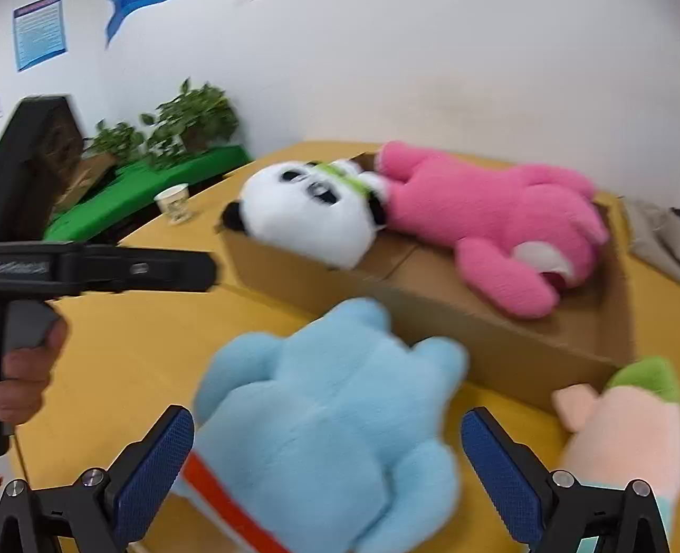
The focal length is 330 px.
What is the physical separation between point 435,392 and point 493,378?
9.5 cm

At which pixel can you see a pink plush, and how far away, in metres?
(496,214), 0.332 metres

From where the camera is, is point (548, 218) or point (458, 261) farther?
point (458, 261)

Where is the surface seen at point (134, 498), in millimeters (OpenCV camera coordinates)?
(-52, 54, 55)

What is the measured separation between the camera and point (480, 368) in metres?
0.239

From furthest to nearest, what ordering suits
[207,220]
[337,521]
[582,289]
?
[207,220], [582,289], [337,521]

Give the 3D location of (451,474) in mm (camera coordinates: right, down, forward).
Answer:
(63, 106, 146)

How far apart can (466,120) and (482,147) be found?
0.091 metres

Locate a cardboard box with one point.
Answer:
[490, 351]

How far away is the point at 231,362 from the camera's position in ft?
0.609

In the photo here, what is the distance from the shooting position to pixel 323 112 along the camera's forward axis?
3.363 ft

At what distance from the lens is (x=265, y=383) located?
6.70 inches

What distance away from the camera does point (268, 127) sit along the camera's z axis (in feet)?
3.870

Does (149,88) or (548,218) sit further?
(149,88)

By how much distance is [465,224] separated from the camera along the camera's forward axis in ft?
1.172

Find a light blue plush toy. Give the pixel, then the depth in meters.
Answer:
[327,441], 0.145 meters

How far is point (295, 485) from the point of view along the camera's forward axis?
0.419 ft

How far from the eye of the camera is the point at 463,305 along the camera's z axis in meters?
0.329

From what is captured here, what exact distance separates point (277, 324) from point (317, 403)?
0.622 ft

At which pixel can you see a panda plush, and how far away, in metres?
(311, 214), 0.305 metres

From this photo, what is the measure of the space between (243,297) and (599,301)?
1.459 feet

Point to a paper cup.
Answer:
(176, 203)

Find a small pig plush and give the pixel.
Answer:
[633, 425]
